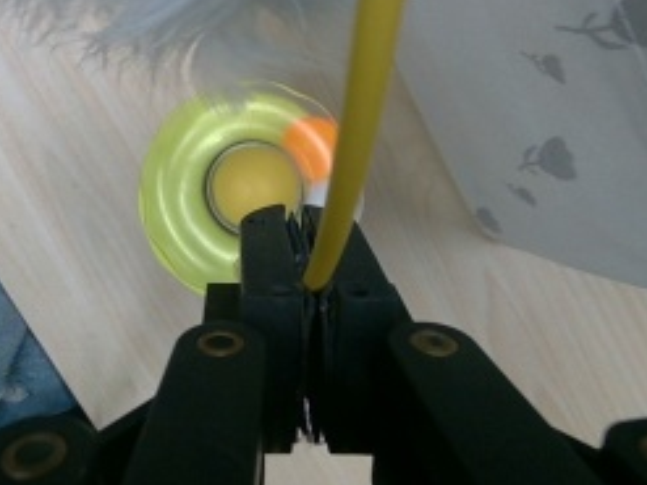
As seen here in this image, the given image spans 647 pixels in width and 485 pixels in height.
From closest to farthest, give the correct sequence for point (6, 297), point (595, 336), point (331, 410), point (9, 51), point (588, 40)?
point (331, 410)
point (588, 40)
point (9, 51)
point (6, 297)
point (595, 336)

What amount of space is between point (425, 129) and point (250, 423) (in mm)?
308

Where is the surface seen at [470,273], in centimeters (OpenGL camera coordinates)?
(8.9, -1.9, -36.9)

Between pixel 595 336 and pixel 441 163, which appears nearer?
pixel 441 163

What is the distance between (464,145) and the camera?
0.310m

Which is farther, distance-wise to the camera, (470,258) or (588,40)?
(470,258)

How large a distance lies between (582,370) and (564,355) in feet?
0.056

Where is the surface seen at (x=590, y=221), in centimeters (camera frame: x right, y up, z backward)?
(10.7, 0.9, -24.8)

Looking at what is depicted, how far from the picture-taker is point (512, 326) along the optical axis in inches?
14.96

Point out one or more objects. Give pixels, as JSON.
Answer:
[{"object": "orange ball", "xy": [313, 145]}, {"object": "thin yellow wand", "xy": [362, 87]}]

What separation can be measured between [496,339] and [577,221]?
0.140m

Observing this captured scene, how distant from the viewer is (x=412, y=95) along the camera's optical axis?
33.7cm

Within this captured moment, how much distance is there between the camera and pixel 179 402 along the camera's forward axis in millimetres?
62

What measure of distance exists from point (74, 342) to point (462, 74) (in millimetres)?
260

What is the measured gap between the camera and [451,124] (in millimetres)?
308

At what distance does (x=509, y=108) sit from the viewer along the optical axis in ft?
0.818

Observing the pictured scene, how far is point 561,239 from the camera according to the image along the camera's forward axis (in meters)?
0.281

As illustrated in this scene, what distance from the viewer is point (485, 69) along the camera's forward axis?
0.813 ft
